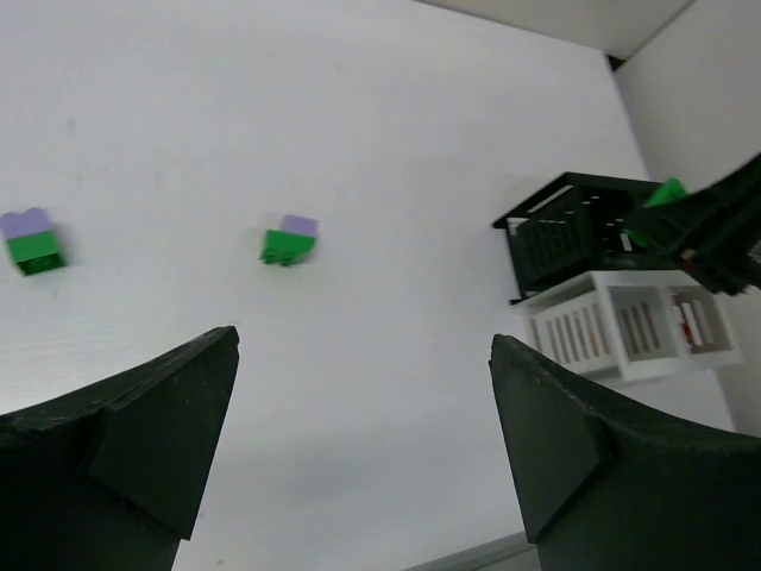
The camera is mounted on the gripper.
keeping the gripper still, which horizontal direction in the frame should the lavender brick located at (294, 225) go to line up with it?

right

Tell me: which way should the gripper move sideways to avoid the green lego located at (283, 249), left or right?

right

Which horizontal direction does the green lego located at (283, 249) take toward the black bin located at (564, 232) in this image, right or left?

right

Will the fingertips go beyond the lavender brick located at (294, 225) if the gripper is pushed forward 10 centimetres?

nope

